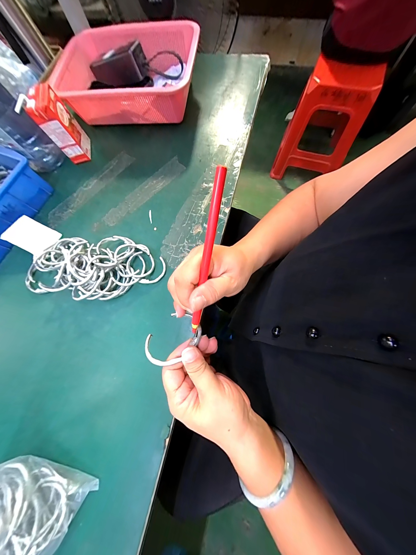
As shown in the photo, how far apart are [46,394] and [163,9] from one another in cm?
85.9

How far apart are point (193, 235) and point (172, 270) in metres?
0.08

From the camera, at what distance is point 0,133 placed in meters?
0.34

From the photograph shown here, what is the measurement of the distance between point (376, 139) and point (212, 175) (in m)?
1.67

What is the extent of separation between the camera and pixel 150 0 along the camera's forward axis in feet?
1.42

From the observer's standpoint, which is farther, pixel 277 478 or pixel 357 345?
pixel 277 478

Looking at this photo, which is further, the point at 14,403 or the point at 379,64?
the point at 379,64

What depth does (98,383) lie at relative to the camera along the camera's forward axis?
0.28 metres

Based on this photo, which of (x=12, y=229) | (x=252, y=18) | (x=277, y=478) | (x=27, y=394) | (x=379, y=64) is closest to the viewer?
(x=277, y=478)

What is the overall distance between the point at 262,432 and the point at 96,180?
0.53 meters

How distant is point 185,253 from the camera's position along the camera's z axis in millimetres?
327

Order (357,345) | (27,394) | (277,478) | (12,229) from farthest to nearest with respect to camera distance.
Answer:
(12,229), (27,394), (277,478), (357,345)

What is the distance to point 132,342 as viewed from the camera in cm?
29.6

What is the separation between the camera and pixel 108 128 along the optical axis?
1.423 ft

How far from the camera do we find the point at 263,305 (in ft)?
0.83

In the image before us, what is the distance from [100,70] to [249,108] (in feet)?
1.15

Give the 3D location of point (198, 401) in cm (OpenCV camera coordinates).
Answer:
(-1.0, 12.2, 17.9)

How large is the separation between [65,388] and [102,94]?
1.779ft

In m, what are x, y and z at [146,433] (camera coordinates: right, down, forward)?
(-0.089, 0.225, 0.262)

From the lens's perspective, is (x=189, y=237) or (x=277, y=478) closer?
(x=277, y=478)

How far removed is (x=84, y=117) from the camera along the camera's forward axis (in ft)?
1.36

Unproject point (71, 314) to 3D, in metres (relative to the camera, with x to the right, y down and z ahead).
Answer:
(-0.240, 0.066, 0.319)

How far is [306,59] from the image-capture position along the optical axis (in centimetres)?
168.0
